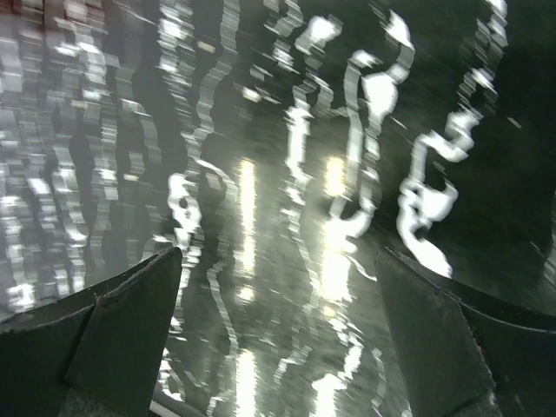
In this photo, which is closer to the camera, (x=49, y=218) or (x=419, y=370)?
(x=419, y=370)

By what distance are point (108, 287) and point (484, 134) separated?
164 mm

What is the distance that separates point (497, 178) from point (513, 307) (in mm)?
92

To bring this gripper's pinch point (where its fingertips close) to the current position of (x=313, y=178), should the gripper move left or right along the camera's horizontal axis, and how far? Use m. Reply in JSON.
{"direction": "right", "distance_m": 0.020}

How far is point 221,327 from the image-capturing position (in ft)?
0.851

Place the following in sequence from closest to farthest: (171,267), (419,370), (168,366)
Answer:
(419,370) < (171,267) < (168,366)

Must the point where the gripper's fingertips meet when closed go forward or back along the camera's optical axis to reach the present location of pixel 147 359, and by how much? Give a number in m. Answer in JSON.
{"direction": "back", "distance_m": 0.038}

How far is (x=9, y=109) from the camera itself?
376 mm

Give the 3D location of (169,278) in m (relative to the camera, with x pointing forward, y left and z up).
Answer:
(0.133, 0.044, -0.026)

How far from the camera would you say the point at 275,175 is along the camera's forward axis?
8.42 inches

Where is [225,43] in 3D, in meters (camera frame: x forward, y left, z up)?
(0.218, 0.036, 0.108)

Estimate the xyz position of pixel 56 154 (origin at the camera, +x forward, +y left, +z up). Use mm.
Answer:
(341, 229, 59)

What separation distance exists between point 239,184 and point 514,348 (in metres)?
0.187

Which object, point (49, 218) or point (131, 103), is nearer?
point (131, 103)

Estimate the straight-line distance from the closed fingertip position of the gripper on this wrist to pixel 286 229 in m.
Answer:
0.068

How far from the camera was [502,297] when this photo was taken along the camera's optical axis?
0.527 feet

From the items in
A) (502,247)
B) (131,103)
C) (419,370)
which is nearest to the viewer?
(419,370)

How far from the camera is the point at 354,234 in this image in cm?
19.3

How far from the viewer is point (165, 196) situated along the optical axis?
26.8cm

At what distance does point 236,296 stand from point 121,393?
0.504 feet

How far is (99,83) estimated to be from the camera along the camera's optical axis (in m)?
0.289

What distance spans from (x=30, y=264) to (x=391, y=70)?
17.80 inches

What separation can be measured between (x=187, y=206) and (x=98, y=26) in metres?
0.170

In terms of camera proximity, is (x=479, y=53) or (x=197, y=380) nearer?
(x=479, y=53)

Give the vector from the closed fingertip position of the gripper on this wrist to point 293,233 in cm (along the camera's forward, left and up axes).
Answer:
(6.5, -0.9, 0.6)

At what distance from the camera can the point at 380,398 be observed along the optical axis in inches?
7.93

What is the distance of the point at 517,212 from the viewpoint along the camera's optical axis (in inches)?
6.00
